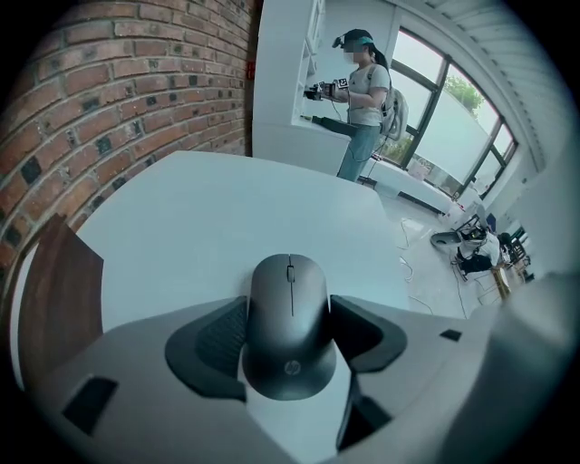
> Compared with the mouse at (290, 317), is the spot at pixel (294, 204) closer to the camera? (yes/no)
No.
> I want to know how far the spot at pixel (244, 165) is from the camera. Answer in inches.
About 11.3 in.
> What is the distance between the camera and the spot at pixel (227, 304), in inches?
About 2.9 in.
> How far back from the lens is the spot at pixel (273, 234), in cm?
About 17.6 cm.
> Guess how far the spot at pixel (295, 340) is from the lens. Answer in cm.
About 6.8 cm.
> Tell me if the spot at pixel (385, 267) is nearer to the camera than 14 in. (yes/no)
Yes.
